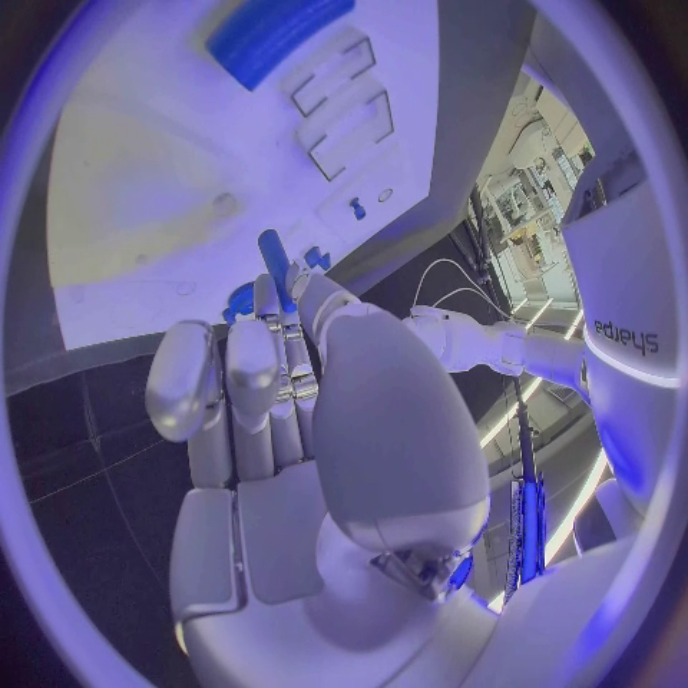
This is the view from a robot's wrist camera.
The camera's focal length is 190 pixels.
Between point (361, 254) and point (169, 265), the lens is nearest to point (169, 265).
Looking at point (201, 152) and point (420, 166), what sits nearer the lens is point (201, 152).
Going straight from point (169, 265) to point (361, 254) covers 35 centimeters.
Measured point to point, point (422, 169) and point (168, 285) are 34 centimeters apart.
